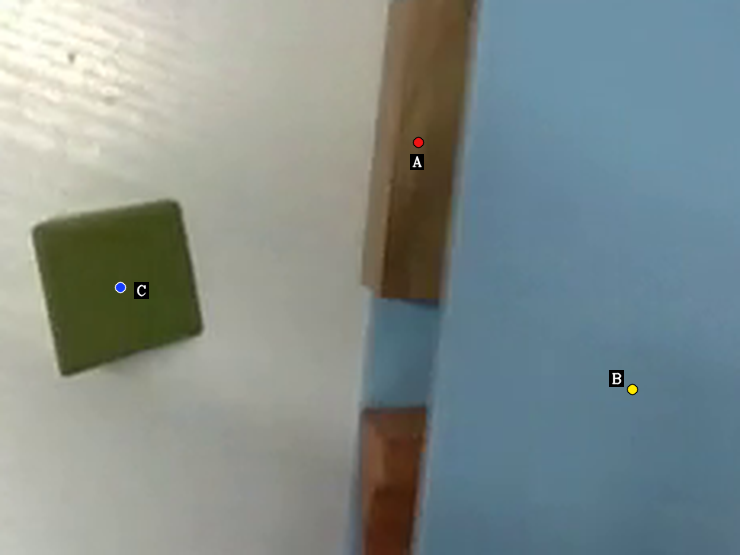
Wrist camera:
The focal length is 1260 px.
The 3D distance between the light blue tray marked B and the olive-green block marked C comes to 0.110 metres.
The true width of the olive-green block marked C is 0.031 metres.
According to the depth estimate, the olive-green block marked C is 0.256 metres from the camera.
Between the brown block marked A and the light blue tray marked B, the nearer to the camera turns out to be the light blue tray.
